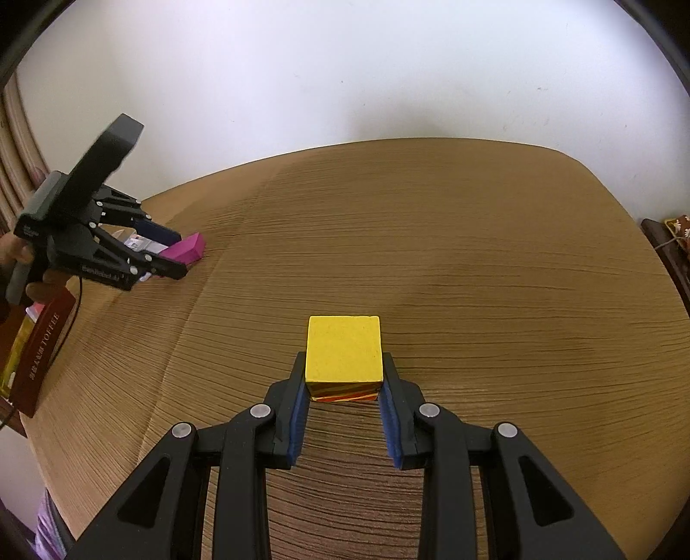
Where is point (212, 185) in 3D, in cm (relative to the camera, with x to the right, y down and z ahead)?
(-22.2, -17.8, 38.1)

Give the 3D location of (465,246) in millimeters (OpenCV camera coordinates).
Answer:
(84, -32, 171)

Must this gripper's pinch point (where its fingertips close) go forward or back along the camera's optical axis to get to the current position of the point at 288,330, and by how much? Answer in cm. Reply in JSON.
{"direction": "forward", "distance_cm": 2.7}

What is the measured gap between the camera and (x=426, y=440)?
68 mm

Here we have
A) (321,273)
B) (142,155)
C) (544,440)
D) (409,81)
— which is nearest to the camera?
(544,440)

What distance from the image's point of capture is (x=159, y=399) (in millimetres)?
139

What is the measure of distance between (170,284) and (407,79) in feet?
1.290

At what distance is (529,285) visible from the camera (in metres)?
0.138

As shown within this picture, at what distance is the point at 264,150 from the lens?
40.9 cm

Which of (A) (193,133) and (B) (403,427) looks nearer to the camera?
(B) (403,427)

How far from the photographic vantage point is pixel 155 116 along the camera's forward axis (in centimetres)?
35.1

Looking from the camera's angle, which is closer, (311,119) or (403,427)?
(403,427)

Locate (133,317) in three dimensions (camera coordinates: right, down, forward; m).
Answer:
(-0.211, 0.025, 0.203)

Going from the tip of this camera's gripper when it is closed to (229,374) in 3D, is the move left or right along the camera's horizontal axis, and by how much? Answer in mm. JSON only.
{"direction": "left", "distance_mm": 70}

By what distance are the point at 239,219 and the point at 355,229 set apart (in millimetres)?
139

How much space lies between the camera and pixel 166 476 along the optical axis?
0.048m

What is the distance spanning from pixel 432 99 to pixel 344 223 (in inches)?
10.37

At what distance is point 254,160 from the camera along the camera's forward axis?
0.411 metres

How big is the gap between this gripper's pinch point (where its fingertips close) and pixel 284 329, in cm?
4.8

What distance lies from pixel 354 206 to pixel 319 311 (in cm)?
11.4

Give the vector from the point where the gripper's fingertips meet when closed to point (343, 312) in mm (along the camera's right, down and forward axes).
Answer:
(-2, -25, 28)

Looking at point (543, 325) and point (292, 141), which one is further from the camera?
point (292, 141)

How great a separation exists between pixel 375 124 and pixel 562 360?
38.2cm

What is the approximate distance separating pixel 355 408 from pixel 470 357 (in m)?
0.062

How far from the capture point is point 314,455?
10.6 centimetres

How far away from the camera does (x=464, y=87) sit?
0.863 feet

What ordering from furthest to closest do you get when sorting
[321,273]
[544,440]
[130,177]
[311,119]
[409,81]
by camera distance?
1. [130,177]
2. [311,119]
3. [409,81]
4. [321,273]
5. [544,440]
